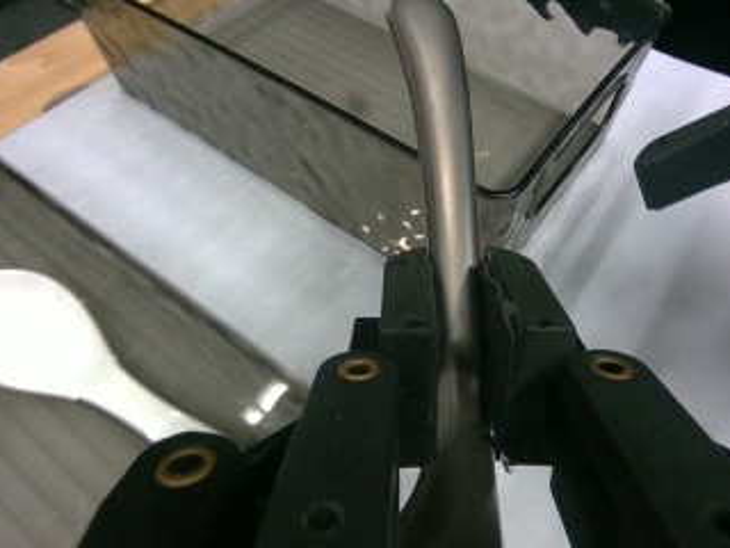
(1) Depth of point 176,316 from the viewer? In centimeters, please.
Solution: 22.7 cm.
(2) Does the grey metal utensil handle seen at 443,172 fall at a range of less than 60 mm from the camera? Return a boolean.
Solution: False
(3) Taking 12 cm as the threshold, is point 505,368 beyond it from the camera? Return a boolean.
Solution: False
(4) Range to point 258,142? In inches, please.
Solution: 9.4 in.
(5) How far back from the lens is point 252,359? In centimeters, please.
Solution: 21.5 cm.
